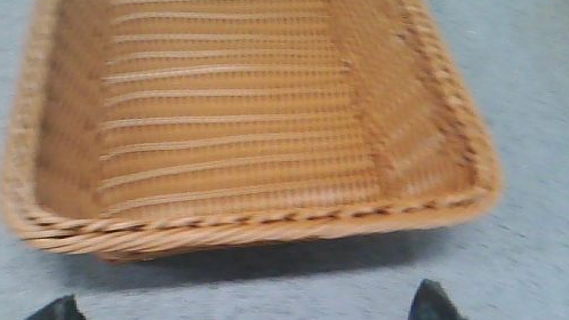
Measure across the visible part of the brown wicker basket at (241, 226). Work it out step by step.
True size: about 24.1 cm
Edges: (13, 114), (478, 114)
Size in pixels = 478 - 13 = 465 px
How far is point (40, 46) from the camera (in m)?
0.31
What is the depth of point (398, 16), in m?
0.36
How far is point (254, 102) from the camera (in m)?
0.38
